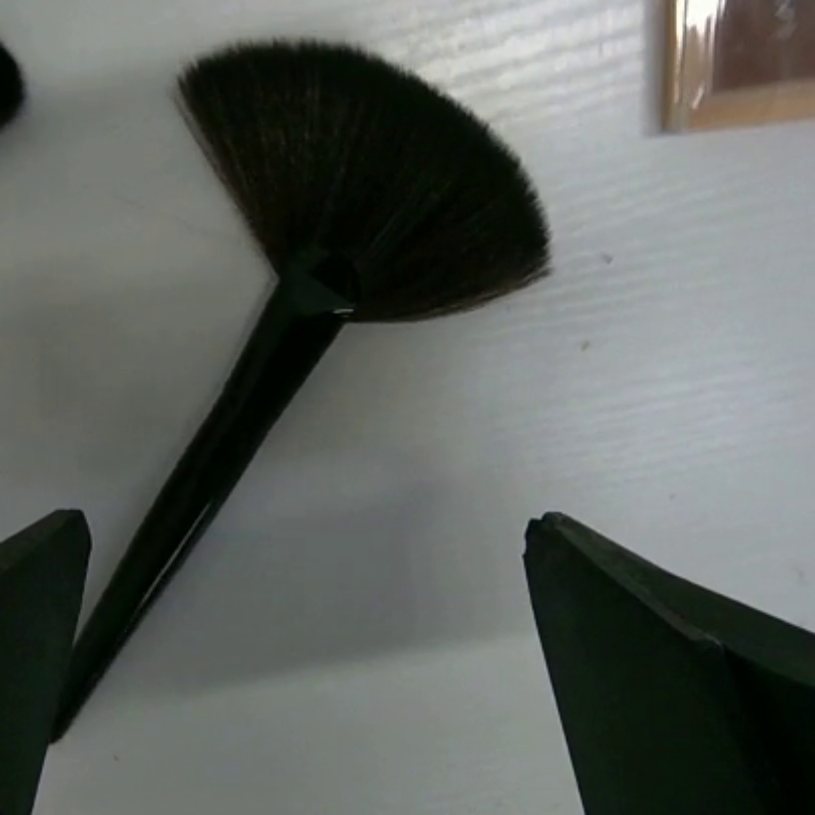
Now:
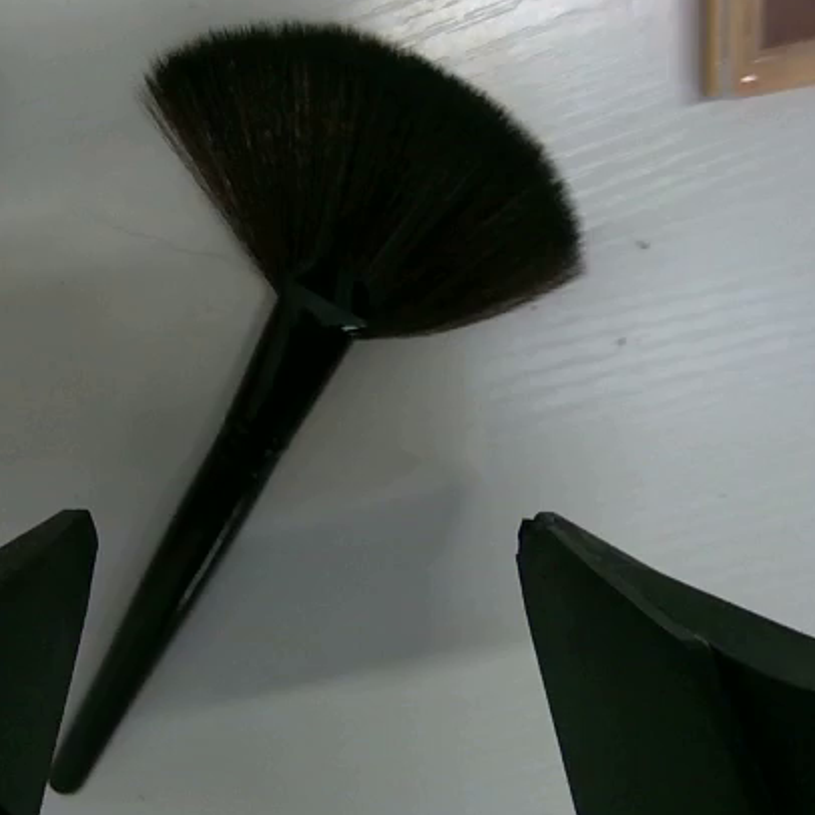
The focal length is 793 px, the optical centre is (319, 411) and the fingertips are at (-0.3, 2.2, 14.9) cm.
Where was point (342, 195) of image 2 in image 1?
[342, 192]
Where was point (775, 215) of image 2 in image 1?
[725, 240]
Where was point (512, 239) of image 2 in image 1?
[489, 238]
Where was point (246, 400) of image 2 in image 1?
[244, 373]
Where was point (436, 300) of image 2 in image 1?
[420, 289]
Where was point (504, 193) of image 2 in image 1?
[484, 197]
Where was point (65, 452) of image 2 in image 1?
[71, 417]
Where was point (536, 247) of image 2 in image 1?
[509, 247]
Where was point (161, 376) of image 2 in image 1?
[168, 347]
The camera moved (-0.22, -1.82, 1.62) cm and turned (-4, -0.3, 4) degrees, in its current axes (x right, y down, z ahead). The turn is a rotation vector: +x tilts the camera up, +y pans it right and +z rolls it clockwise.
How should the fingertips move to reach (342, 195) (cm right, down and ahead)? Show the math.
Match in image 1: (342, 192)
Lens distortion: small
With the camera's turn undone = (342, 192) rotated by (4, 0.3, -4) degrees = (329, 130)
Parallax in y = 130 − 195 = -65 px
Pixels from centre = 130 − 411 = -281 px
Depth = (focal length × move down − pixels from centre × move ahead) / parallax = (793 × (-1.82) − (-281) × 1.62) / (-65) = (-1443.26 − (-455.22)) / (-65) = -988.04 / (-65) = 15.2 cm
Right of the camera = (x − centre x) × depth / focal length = (342 − 319) × 15.2 / 793 = 0.4 cm
Down from the camera = (y − centre y) × depth / focal length = (195 − 411) × 15.2 / 793 = -4.1 cm
Offset = (right, down, depth) − fingertips = (0.4, -4.1, 15.2) − (-0.3, 2.2, 14.9) = (0.7, -6.3, 0.3) cm
If I closed now, would that point be between the fingertips? no
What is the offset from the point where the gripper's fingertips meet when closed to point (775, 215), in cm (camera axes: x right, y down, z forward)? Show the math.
Match in image 1: (725, 240)
Lens distortion: small
With the camera's turn undone = (725, 240) rotated by (4, 0.3, -4) degrees = (723, 152)
Parallax in y = 152 − 215 = -63 px
Pixels from centre = 152 − 411 = -259 px
Depth = (focal length × move down − pixels from centre × move ahead) / parallax = (793 × (-1.82) − (-259) × 1.62) / (-63) = (-1443.26 − (-419.58)) / (-63) = -1023.68 / (-63) = 16.2 cm
Right of the camera = (x − centre x) × depth / focal length = (775 − 319) × 16.2 / 793 = 9.3 cm
Down from the camera = (y − centre y) × depth / focal length = (215 − 411) × 16.2 / 793 = -4.0 cm
Offset = (right, down, depth) − fingertips = (9.3, -4.0, 16.2) − (-0.3, 2.2, 14.9) = (9.6, -6.2, 1.3) cm
If I closed now, would that point be between the fingertips? no
